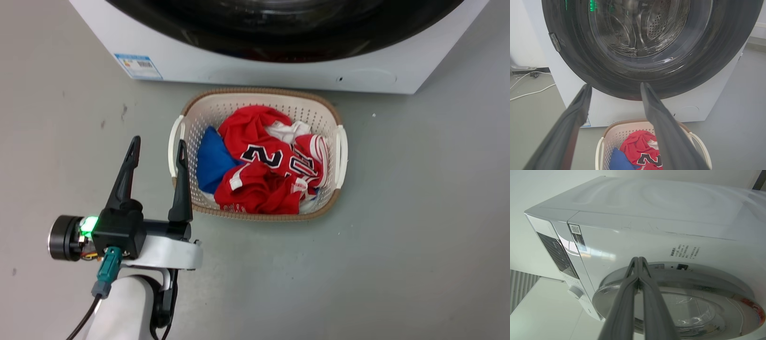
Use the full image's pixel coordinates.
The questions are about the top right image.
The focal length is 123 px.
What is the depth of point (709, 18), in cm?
29.6
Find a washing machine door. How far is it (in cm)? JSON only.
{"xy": [623, 76], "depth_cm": 37.8}
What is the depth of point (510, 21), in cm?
82.4
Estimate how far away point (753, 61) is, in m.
1.030
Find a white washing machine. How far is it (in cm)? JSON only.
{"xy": [617, 109], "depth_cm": 49.9}
